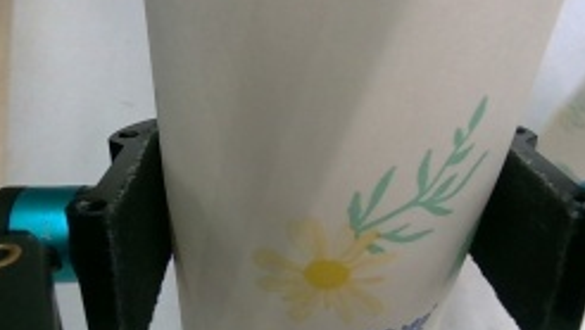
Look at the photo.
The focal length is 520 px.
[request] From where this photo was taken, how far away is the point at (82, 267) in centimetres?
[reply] 7.3 cm
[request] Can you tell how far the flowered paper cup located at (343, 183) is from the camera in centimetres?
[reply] 6.6 cm
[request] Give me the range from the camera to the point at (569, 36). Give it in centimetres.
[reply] 25.5 cm
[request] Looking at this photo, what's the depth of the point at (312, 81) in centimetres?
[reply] 6.1 cm
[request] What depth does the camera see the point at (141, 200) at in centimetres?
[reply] 8.1 cm
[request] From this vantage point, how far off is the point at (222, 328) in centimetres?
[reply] 8.2 cm
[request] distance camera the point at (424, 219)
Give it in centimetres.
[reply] 7.2 cm
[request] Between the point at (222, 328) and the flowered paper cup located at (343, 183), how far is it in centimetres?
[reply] 3.4 cm
